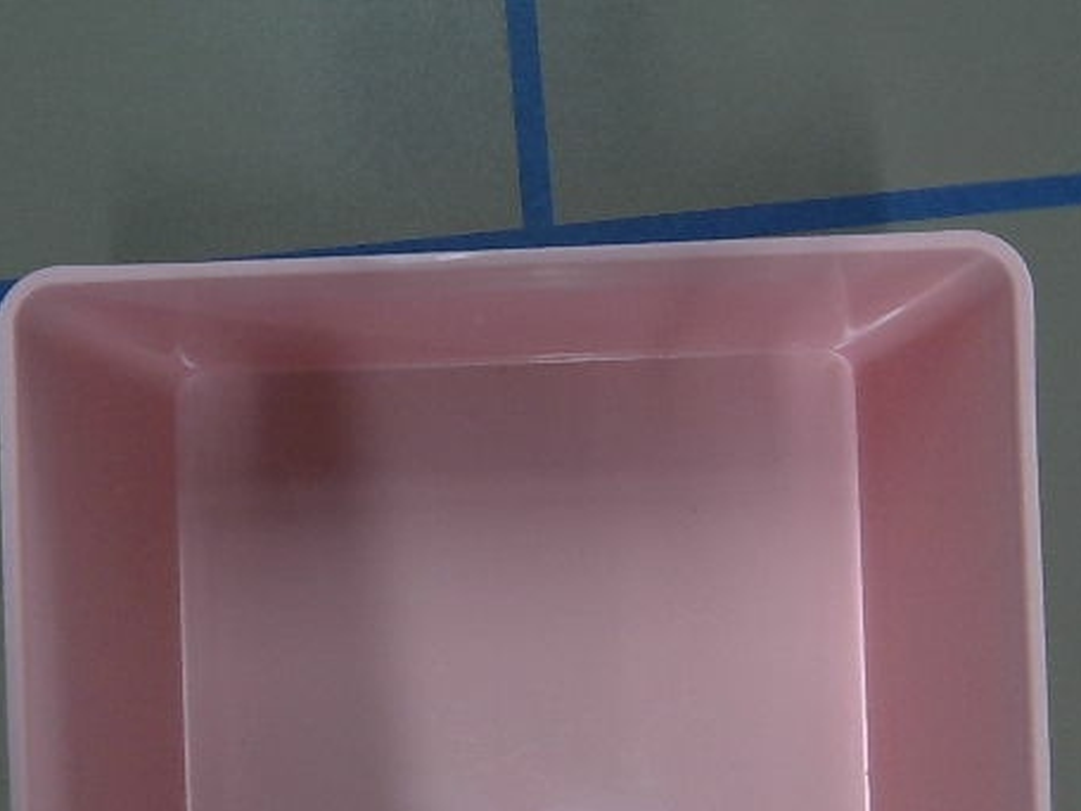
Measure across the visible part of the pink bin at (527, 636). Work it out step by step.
Real size ~ 24.8 cm
Edges: (10, 700), (1042, 663)
Apparent size = sqrt((1042 - 10)**2 + (700 - 663)**2) = 1033 px
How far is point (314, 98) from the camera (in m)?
0.366
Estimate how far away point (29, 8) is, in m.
0.369
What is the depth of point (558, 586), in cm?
36.1
